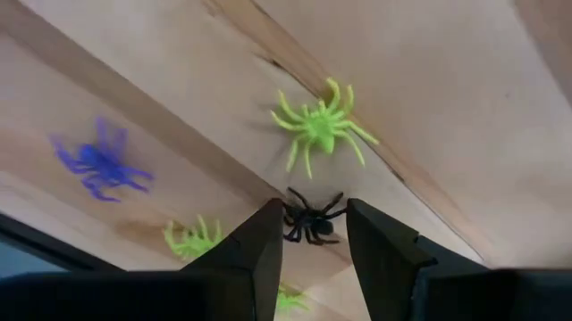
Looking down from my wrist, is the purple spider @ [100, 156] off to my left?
yes
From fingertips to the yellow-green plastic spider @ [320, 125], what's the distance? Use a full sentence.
The straight-line distance between the gripper tips and the yellow-green plastic spider @ [320, 125] is 1.3 in.
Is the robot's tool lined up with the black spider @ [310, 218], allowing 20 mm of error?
yes
